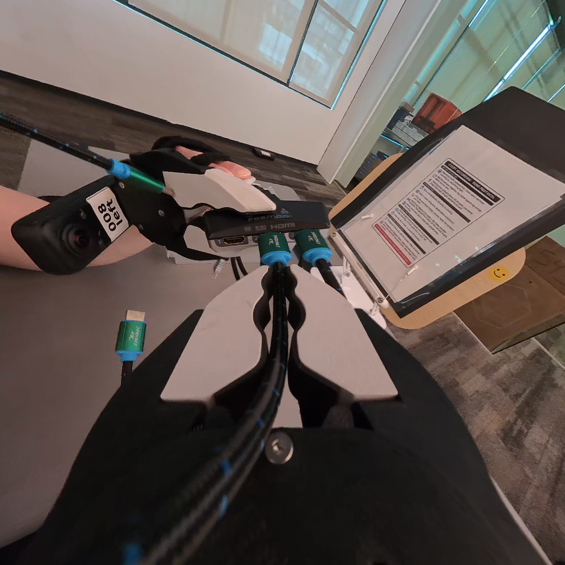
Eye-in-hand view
Less than 0.03 meters between the lens and pixel (x=243, y=408)? Return a boolean.
False

Is pixel (x=541, y=271) less than 1 meter from the camera? Return a boolean.
False

For this image, determine the depth of pixel (x=44, y=222).
0.16 meters from the camera.

distance from camera to pixel (x=516, y=17)?
It's 3.16 meters away.

Report the depth value at pixel (x=557, y=277).
That's 1.87 meters.

Estimate depth: pixel (x=528, y=535).
Its depth is about 0.43 meters.

Let me know whether pixel (x=453, y=41) is farther from the camera than 2.1 meters. Return a boolean.
True

